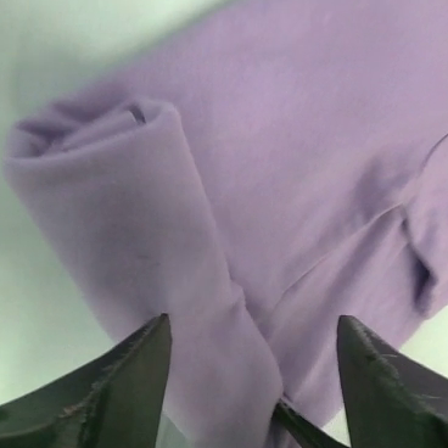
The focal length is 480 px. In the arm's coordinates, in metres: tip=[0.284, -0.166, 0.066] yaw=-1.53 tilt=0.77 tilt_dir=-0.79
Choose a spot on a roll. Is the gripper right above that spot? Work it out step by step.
Roll: pixel (126, 206)
Going straight down, the gripper lands at: (188, 282)
Offset right in the picture ≈ -0.021 m
Offset up in the picture ≈ 0.034 m
Picture right, in the arm's axes = (cos(yaw), sin(yaw)) = (cos(-1.53), sin(-1.53)) = (0.041, -0.999)
Picture up, in the arm's axes = (-sin(yaw), cos(yaw)) = (0.999, 0.041)
Move = offset right * picture right + offset up * picture up = -0.021 * (0.041, -0.999) + 0.034 * (0.999, 0.041) = (0.033, 0.022) m
Goal = tip + move = (0.284, -0.166) + (0.033, 0.022) = (0.317, -0.144) m
Length of the move = sqrt(0.033^2 + 0.022^2) = 0.040 m
Lined up (within 0.02 m)? 0.040 >= 0.02, so no
